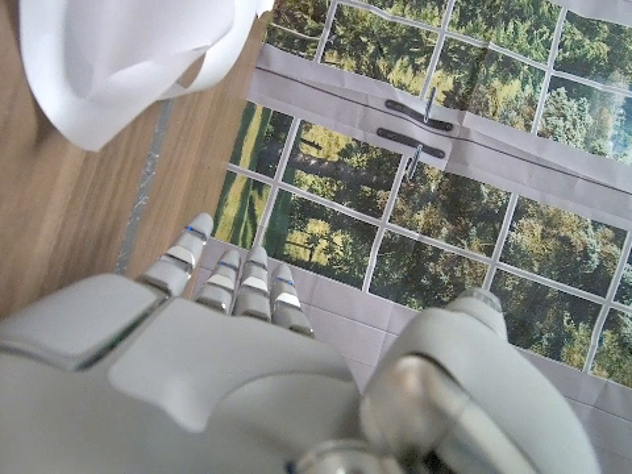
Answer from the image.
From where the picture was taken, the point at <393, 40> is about 53.9 centimetres away.
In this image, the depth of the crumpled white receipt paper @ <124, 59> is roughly 12.3 centimetres.
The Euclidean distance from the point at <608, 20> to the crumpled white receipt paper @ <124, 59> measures 79.8 centimetres.
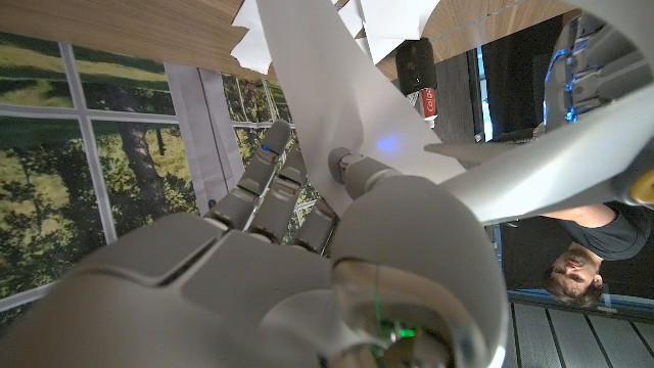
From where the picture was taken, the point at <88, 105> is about 31.5 centimetres away.
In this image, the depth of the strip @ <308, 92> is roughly 13.3 centimetres.
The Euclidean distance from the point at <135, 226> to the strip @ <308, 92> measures 36.4 centimetres.
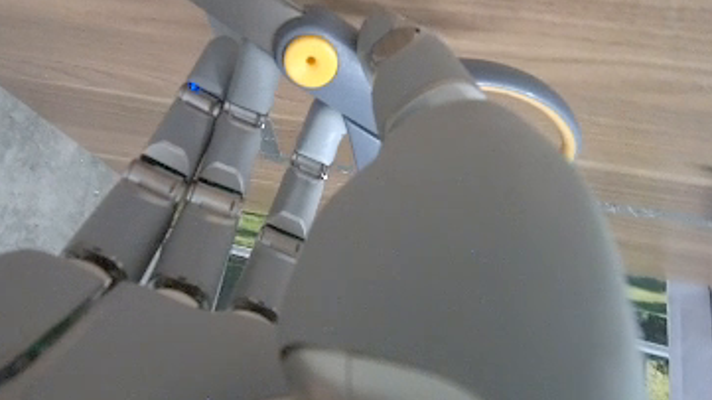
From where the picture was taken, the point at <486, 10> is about 20.1 centimetres away.
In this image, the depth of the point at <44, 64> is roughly 29.0 centimetres.
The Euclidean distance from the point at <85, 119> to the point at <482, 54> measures 34.5 centimetres.
